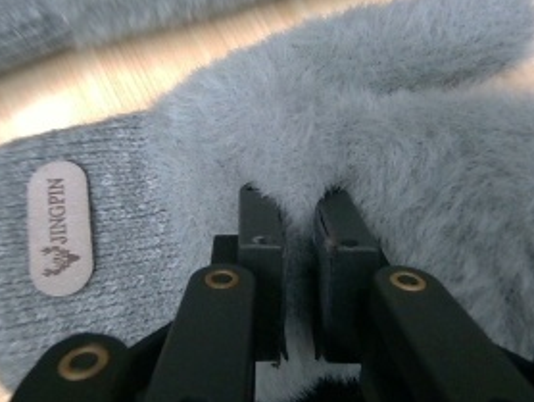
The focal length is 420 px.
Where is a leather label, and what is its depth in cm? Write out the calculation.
Pixel: (60, 227)
Edges: (60, 160), (60, 295)
Span in the image = 295 - 160 = 135 px
True span: about 3.4 cm
Depth = focal length * true span / span in the image = 420 * 3.4 / 135 = 10.6 cm
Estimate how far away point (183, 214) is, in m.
0.096
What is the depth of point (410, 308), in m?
0.061
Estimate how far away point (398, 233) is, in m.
0.088
